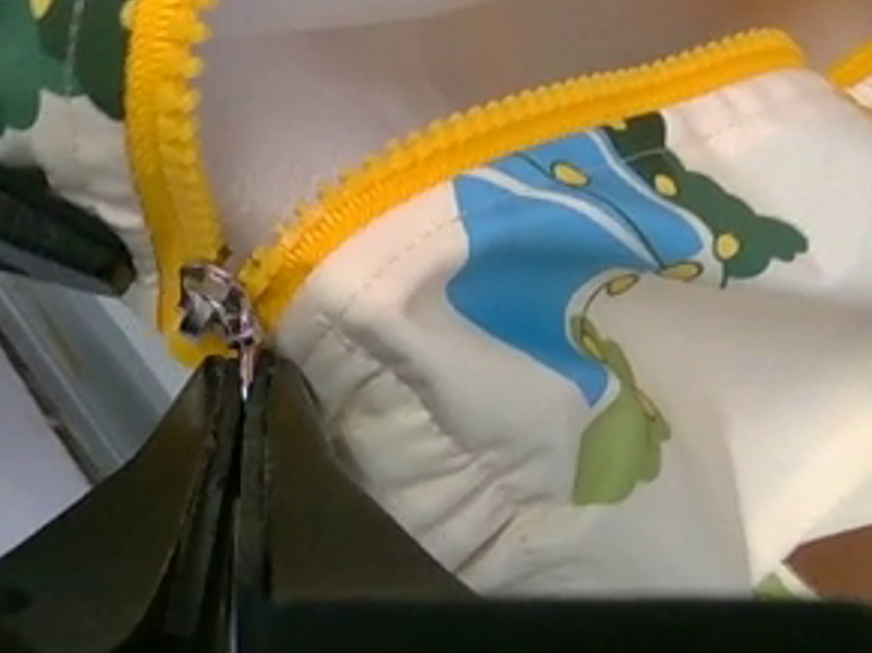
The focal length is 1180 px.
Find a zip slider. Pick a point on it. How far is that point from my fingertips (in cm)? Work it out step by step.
Where the fingertips would meet: pixel (251, 384), depth ~ 14.9 cm
Zip slider: pixel (218, 308), depth ~ 13.9 cm
Ahead = object depth - fingertip depth = 13.9 - 14.9 = -1.0 cm
Right of the fingertips ~ -0.4 cm
Down from the fingertips ~ -1.0 cm
Distance = sqrt(ahead**2 + right**2 + down**2) = sqrt((-1.0)**2 + (-0.4)**2 + (-1.0)**2) = 1.5 cm
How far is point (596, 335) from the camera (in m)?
0.166
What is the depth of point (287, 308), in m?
0.139
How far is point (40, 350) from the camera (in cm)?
41.1
